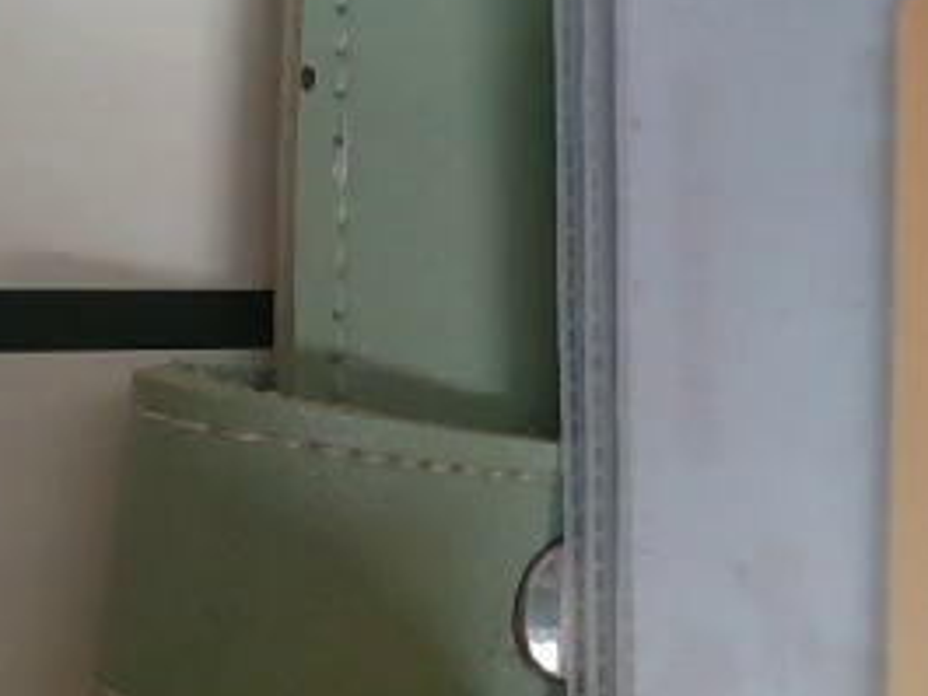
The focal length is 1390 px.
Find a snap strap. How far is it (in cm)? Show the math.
Position in the image: (316, 571)
Endpoints: (112, 551), (511, 603)
Apparent span = √((511 − 112)² + (603 − 551)²) = 402 px
Actual span ≈ 2.6 cm
Distance from the camera = focal length × actual span / apparent span = 1390 × 2.6 / 402 = 9.0 cm
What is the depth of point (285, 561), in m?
0.08
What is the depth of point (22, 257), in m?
0.09
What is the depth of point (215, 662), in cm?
8.1
